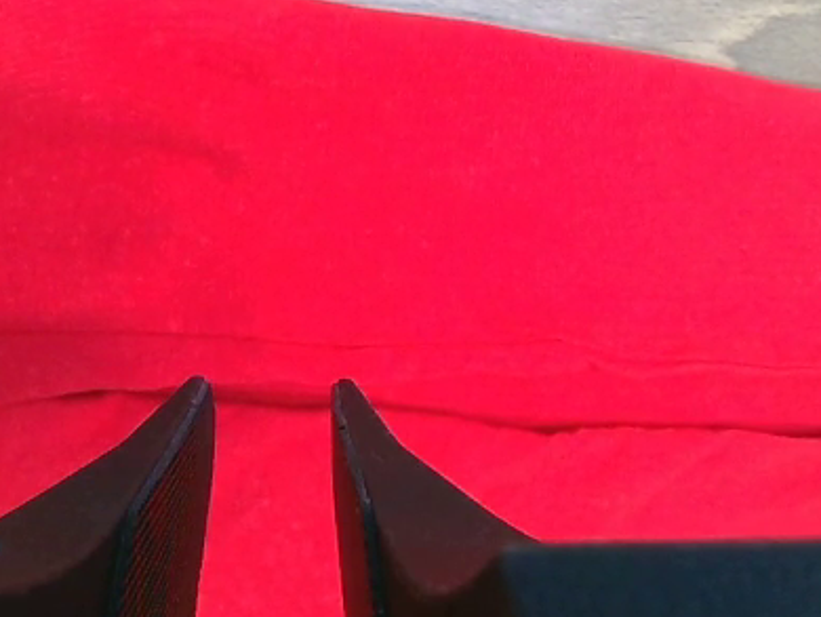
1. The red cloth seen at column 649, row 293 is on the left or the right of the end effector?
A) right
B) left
A) right
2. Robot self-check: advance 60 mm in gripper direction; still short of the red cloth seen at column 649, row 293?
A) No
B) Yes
B) Yes
